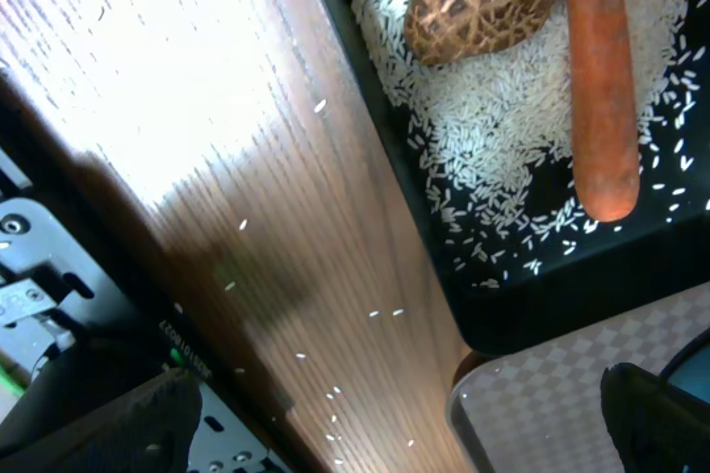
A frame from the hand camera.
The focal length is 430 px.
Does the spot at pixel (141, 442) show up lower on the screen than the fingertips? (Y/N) Y
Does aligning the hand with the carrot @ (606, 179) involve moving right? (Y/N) Y
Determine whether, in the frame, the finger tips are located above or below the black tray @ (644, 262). below
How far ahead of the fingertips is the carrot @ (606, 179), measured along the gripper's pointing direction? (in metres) about 0.115 metres
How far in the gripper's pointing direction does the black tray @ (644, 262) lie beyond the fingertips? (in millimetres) about 140 millimetres
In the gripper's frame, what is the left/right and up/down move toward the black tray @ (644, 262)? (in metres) 0.139 metres to the right and 0.047 metres down
